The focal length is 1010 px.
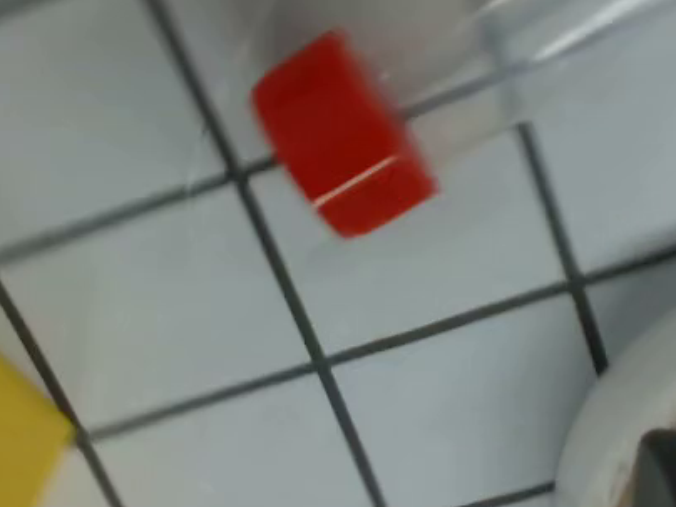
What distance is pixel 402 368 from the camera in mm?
199

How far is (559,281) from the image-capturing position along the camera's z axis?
7.63 inches

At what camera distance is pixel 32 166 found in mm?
187

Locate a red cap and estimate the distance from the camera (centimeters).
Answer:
[342,134], 15.4 centimeters

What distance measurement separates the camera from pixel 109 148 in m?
0.19

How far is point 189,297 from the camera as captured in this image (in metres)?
0.20

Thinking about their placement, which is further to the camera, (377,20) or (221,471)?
(221,471)

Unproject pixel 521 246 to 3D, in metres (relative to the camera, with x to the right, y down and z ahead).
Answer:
(0.035, -0.001, 0.192)

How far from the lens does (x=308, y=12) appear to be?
0.584 ft

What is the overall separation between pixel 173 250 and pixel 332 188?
0.05 metres

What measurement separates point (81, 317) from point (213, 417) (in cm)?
3.3

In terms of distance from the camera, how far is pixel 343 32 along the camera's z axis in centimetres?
17.9

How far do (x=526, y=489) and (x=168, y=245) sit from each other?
0.09 m

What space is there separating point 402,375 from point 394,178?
0.06 meters

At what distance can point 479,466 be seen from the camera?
0.21 metres

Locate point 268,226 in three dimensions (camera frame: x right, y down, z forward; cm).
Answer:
(-1.3, -0.5, 19.1)

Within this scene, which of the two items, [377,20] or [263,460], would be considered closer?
[377,20]
